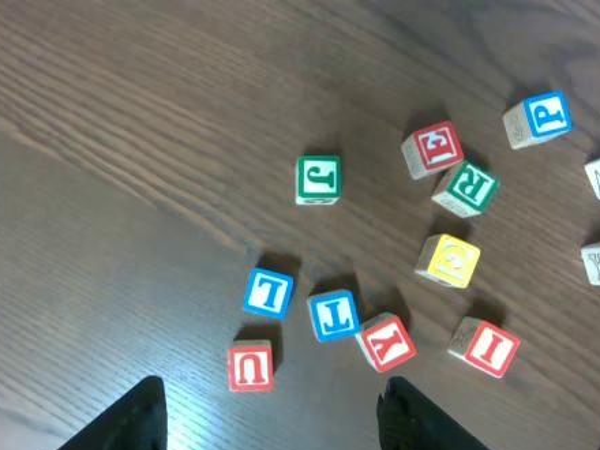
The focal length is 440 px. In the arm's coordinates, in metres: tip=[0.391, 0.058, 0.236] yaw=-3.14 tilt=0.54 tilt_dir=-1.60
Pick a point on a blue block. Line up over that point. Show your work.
Blue block: at (270, 285)
Where the gripper would land: (260, 316)
Offset right in the picture ≈ 0.006 m
Offset up in the picture ≈ 0.024 m
Picture right, in the arm's axes = (cos(yaw), sin(yaw)) = (cos(-3.14), sin(-3.14)) = (-1.000, -0.002)
Picture up, in the arm's axes = (-sin(yaw), cos(yaw)) = (0.002, -1.000)
Move = offset right × picture right + offset up × picture up = 0.006 × (-1.000, -0.002) + 0.024 × (0.002, -1.000) = (-0.006, -0.024) m
Goal = tip + move = (0.391, 0.058) + (-0.006, -0.024) = (0.385, 0.034) m
Distance to move = √((-0.006)² + (-0.024)²) = 0.025 m
Lined up before moving (within 0.02 m)? 0.025 ≥ 0.02, so no
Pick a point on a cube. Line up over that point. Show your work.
Cube: at (536, 120)
Where the gripper would land: (260, 316)
Offset right in the picture ≈ 0.196 m
Offset up in the picture ≈ 0.145 m
Picture right, in the arm's axes = (cos(yaw), sin(yaw)) = (cos(-3.14), sin(-3.14)) = (-1.000, -0.002)
Picture up, in the arm's axes = (-sin(yaw), cos(yaw)) = (0.002, -1.000)
Move = offset right × picture right + offset up × picture up = 0.196 × (-1.000, -0.002) + 0.145 × (0.002, -1.000) = (-0.196, -0.145) m
Goal = tip + move = (0.391, 0.058) + (-0.196, -0.145) = (0.195, -0.087) m
Distance to move = √((-0.196)² + (-0.145)²) = 0.244 m
Lined up before moving (within 0.02 m)? 0.244 ≥ 0.02, so no
